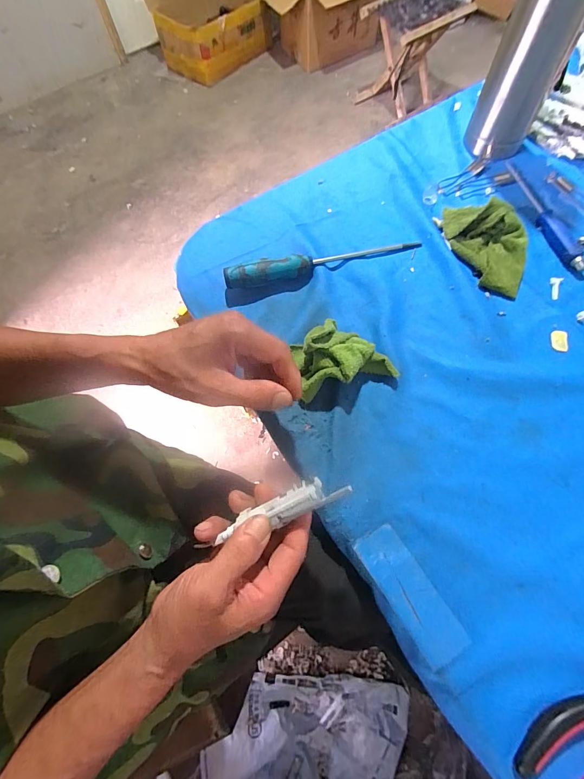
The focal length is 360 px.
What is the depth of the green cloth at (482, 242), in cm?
43.4
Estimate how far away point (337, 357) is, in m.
0.354
